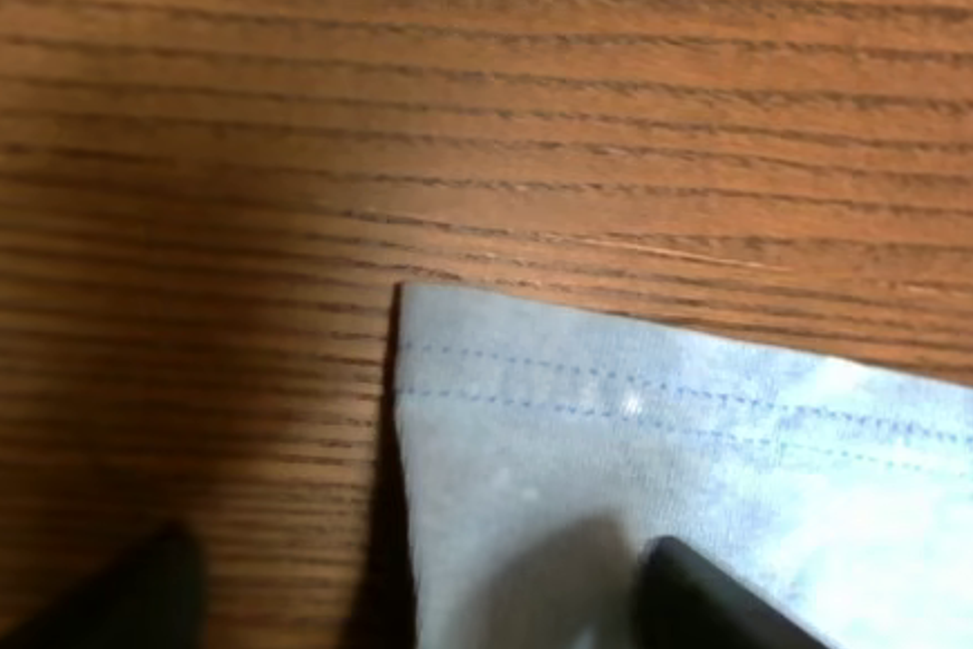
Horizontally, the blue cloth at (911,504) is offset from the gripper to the right.
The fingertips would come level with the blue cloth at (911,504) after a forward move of 2 centimetres.
